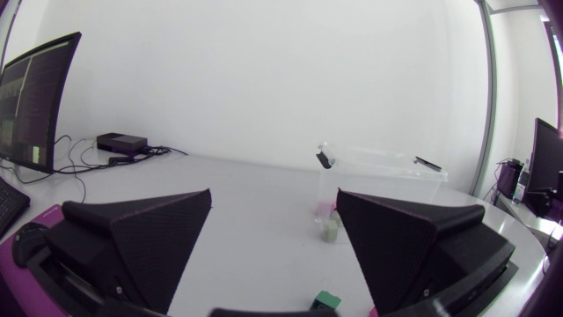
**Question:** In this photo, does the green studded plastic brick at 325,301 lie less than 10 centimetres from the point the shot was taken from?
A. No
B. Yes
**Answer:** A

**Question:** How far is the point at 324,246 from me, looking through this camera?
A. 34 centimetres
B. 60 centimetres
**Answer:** A

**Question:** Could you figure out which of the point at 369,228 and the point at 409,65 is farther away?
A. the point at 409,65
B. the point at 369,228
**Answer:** A

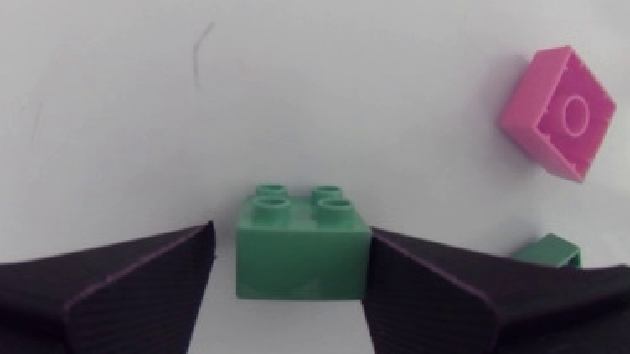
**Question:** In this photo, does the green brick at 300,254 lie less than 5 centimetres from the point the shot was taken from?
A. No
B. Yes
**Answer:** A

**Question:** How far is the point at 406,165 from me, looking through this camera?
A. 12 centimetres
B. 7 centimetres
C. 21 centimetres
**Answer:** A

